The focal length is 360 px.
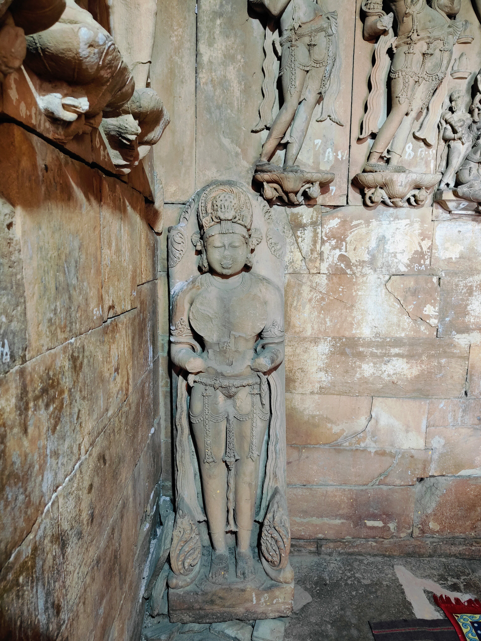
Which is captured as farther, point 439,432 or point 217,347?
point 439,432

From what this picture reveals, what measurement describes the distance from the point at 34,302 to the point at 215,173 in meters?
2.25

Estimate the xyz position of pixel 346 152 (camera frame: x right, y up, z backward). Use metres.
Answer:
(0.92, 1.45, -3.10)

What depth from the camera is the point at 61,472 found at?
1491 mm

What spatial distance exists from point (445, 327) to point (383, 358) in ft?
2.05

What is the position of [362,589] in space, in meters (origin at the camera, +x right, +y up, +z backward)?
(1.06, -2.34, -3.13)

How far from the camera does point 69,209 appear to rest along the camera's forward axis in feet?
5.12

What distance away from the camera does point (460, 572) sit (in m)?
3.31

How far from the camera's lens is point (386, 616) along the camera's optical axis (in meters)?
2.89

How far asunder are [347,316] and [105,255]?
85.6 inches

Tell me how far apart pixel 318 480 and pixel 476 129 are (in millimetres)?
3393

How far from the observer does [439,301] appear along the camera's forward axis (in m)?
3.23

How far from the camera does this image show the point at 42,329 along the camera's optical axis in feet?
4.42

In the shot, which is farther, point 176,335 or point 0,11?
point 176,335

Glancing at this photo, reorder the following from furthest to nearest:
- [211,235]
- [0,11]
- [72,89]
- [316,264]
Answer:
1. [316,264]
2. [211,235]
3. [72,89]
4. [0,11]

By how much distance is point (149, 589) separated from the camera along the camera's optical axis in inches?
108

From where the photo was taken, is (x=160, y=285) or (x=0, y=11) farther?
(x=160, y=285)

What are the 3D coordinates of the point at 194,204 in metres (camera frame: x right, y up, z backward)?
(-0.39, 0.96, -2.99)

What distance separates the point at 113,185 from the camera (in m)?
2.11

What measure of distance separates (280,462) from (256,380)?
2.48 feet

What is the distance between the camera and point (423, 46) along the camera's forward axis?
2830mm

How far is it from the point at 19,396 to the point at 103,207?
1.15m

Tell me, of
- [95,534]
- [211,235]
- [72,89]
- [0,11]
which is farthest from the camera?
[211,235]
